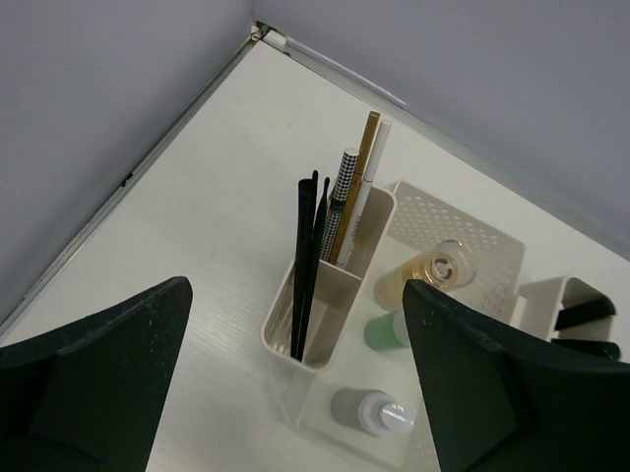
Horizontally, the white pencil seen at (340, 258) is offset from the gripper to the right.
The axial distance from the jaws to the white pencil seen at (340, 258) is 9.0 centimeters.
